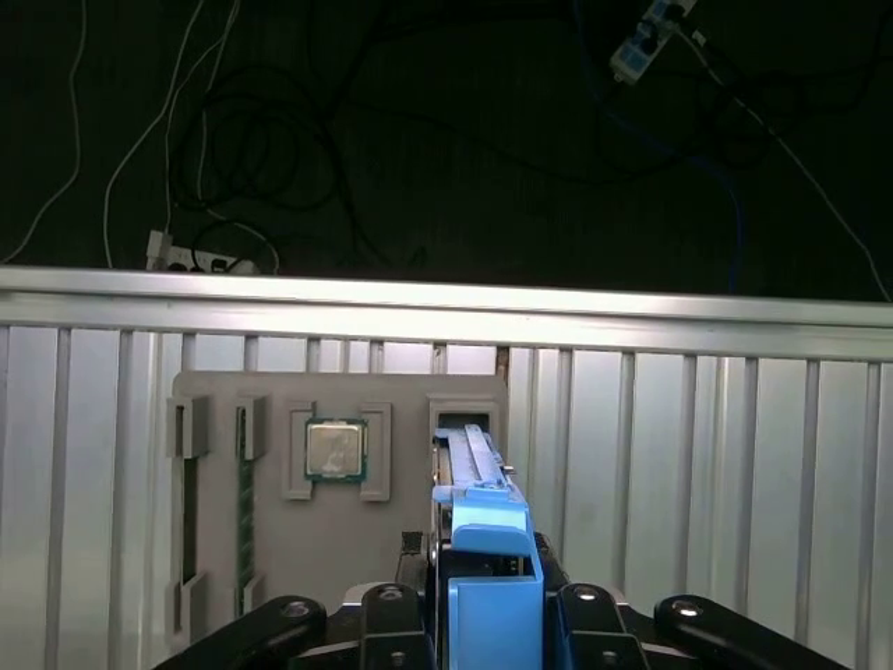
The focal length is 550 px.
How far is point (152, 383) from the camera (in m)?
0.349
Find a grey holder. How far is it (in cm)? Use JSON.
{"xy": [406, 398], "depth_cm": 34.1}
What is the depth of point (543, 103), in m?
1.185
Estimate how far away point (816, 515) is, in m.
0.351
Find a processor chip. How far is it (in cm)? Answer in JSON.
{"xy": [336, 450], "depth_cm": 32.8}
